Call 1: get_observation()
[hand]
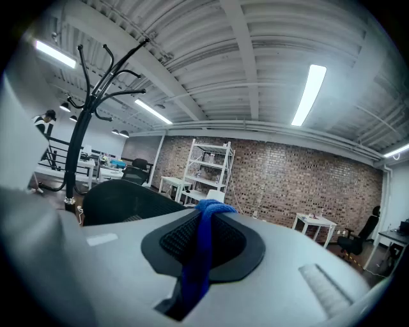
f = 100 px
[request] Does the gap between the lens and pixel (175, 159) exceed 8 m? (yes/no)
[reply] no
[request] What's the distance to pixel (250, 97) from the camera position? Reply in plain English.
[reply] Pixel (250, 97) sits about 1.49 m away.
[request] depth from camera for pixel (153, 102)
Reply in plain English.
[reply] Its depth is about 2.67 m.
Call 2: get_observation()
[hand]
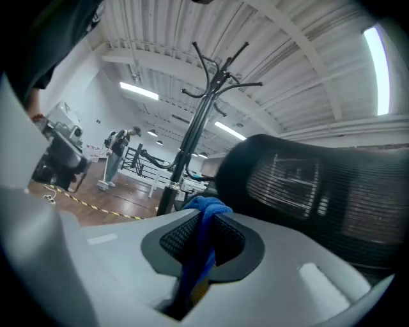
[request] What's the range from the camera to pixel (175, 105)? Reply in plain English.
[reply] About 3.19 m from the camera.
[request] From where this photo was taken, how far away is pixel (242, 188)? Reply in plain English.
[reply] Looks like 0.14 m.
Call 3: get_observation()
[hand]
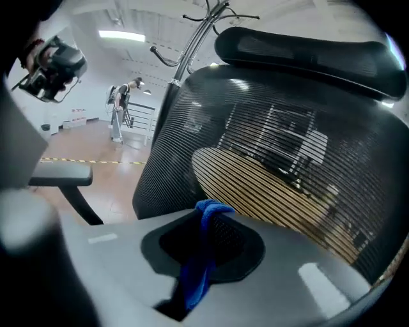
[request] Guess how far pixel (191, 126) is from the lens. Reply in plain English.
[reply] Somewhere near 0.19 m.
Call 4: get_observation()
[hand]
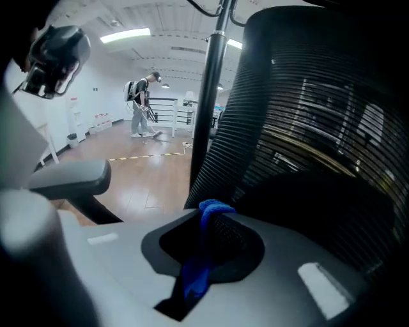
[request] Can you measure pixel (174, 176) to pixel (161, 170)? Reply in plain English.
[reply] About 0.21 m apart.
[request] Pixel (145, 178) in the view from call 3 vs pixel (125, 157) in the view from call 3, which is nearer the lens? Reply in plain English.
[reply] Should be pixel (145, 178) in the view from call 3.
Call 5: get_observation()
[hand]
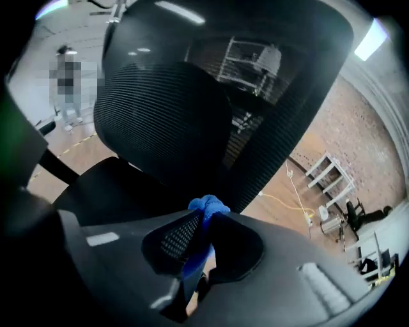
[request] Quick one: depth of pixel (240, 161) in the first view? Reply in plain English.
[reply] It's about 2.50 m away.
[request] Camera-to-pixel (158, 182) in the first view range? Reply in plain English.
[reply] Approximately 3.78 m.
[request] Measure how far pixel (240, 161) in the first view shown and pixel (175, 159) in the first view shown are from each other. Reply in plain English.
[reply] Somewhere around 2.35 m.
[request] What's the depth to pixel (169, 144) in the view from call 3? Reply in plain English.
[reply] I'd say 0.20 m.
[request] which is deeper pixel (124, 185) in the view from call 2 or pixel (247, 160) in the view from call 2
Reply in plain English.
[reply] The more distant is pixel (124, 185) in the view from call 2.
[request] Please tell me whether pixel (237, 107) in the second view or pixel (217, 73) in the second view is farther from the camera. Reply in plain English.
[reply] Pixel (237, 107) in the second view, I'd say.
